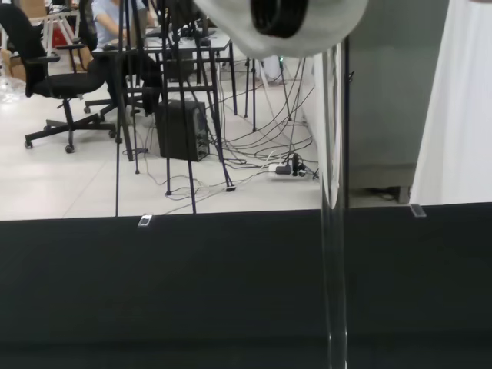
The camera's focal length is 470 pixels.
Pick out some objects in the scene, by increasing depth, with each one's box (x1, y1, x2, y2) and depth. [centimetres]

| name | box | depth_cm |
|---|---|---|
| white curtain | [411, 0, 492, 204] | 134.5 |
| white power strip | [268, 164, 311, 181] | 285.8 |
| black office chair | [0, 4, 115, 153] | 298.5 |
| black computer tower | [155, 100, 210, 161] | 305.3 |
| white desk | [0, 10, 80, 55] | 439.7 |
| cardboard box | [1, 49, 26, 82] | 488.3 |

